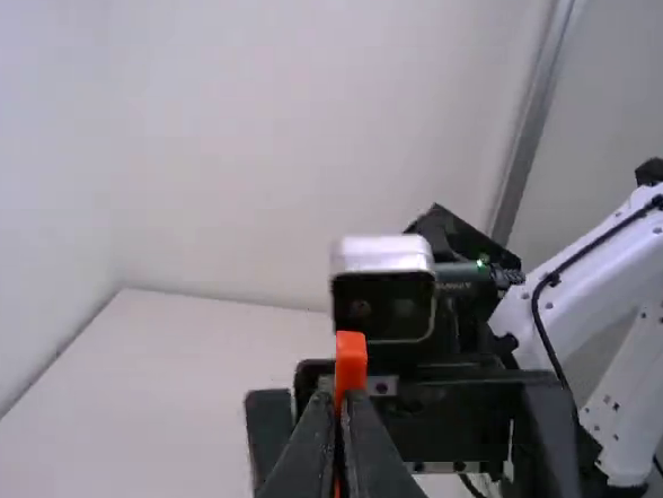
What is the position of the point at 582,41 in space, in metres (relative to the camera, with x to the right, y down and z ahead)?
(0.458, -0.379, 0.790)

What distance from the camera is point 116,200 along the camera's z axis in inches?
35.96

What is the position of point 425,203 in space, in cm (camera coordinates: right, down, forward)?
(19.8, -9.5, 92.5)

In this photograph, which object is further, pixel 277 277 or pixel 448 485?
pixel 277 277

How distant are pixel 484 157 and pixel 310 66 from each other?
0.390 m

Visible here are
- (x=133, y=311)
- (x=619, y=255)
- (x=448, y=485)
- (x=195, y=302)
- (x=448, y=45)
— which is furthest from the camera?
(x=195, y=302)

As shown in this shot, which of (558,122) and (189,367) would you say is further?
(558,122)

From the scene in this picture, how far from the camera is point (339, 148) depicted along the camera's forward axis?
2.896 feet

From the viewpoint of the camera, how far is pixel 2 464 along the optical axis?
0.539 meters

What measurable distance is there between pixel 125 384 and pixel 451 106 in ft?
2.504

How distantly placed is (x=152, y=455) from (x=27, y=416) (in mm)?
192

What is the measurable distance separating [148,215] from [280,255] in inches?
11.37

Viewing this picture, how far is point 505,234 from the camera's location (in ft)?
2.954

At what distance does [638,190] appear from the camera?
0.352 m

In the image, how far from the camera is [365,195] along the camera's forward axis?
0.919m

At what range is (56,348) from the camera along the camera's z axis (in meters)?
0.753

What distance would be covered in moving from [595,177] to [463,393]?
0.867 m

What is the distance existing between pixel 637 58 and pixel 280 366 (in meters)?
0.869

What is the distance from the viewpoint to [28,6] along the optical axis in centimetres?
59.2

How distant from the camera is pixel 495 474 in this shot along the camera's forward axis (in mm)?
210

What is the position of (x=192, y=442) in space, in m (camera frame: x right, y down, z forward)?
(-0.194, 0.269, 0.611)

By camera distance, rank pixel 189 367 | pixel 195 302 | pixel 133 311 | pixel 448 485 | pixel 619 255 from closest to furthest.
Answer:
pixel 619 255 < pixel 448 485 < pixel 189 367 < pixel 133 311 < pixel 195 302

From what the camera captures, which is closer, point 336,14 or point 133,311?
point 336,14
